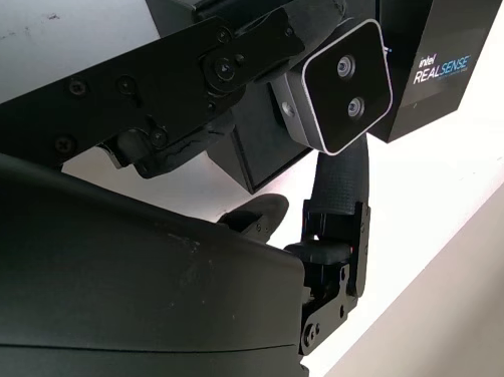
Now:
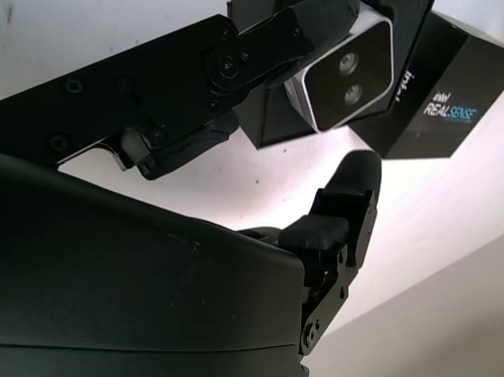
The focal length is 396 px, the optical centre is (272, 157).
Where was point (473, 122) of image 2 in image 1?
[470, 67]
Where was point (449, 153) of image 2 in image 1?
[455, 107]
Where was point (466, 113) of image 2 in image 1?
[459, 63]
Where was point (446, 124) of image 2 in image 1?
[441, 83]
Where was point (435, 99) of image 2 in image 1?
[421, 66]
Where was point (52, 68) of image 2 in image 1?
hidden
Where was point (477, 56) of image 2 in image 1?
[451, 5]
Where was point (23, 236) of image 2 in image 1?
on the gripper
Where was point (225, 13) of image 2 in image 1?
hidden
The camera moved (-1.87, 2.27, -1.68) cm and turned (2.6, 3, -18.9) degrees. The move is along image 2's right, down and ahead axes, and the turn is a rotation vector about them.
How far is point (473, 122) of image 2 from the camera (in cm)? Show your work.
Match in image 1: (470, 67)
Lens distortion: small
With the camera's turn undone = (470, 67) rotated by (-2.6, -3, 18.9) degrees = (459, 151)
Parallax in y = 151 - 122 = 29 px
Pixels from centre = 151 - 157 = -6 px
Depth = (focal length * move down - pixels from centre * move ahead) / parallax = (396 * 2.27 - (-6) * (-1.68)) / 29 = (898.92 - 10.08) / 29 = 888.84 / 29 = 30.6 cm
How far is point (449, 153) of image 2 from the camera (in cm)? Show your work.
Match in image 1: (455, 107)
Lens distortion: small
With the camera's turn undone = (455, 107) rotated by (-2.6, -3, 18.9) degrees = (434, 183)
Parallax in y = 183 - 153 = 30 px
Pixels from centre = 183 - 157 = 26 px
Depth = (focal length * move down - pixels from centre * move ahead) / parallax = (396 * 2.27 - 26 * (-1.68)) / 30 = (898.92 - (-43.68)) / 30 = 942.6 / 30 = 31.4 cm
